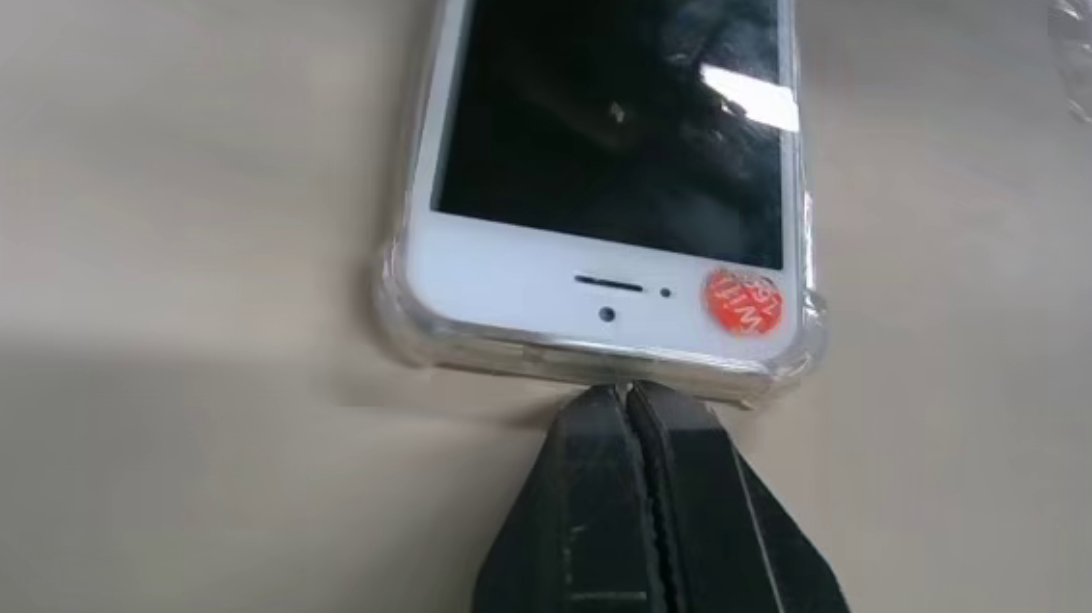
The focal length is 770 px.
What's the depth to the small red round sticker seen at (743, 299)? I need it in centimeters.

10.6

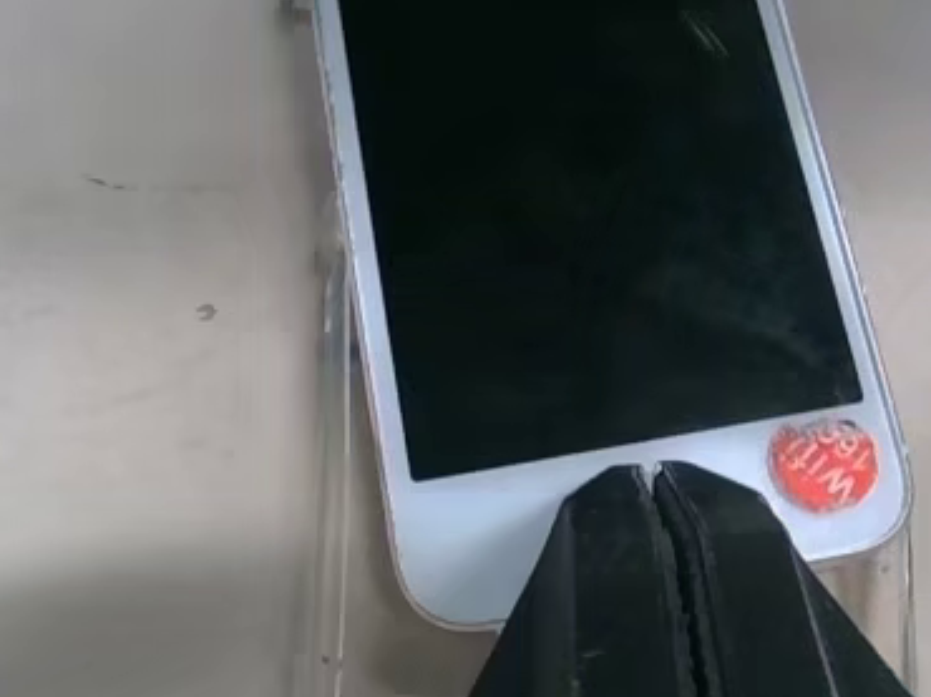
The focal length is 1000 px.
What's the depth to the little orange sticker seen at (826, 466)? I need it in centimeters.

10.4

